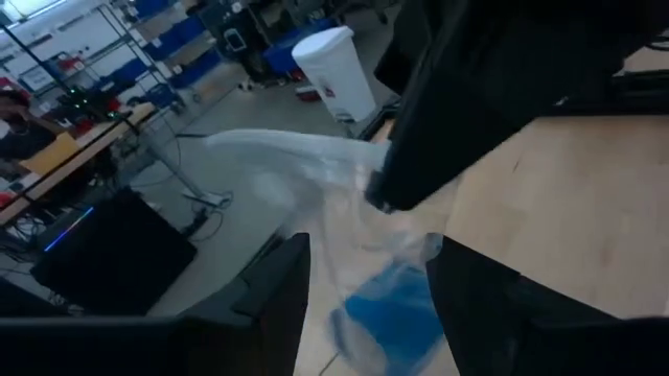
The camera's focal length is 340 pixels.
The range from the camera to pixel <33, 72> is 349.2 centimeters.
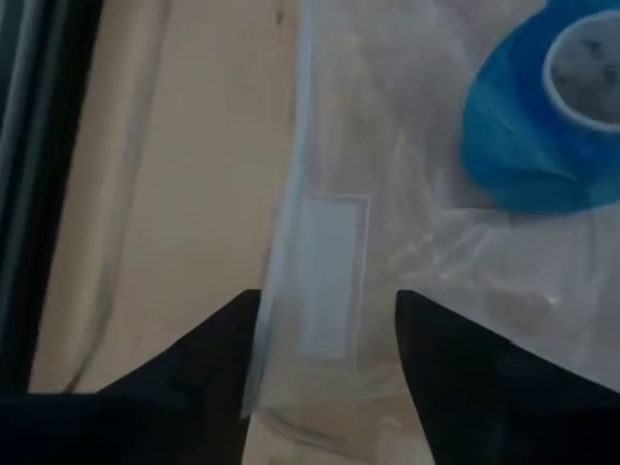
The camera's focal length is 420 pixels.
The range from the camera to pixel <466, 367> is 7.2 centimeters.
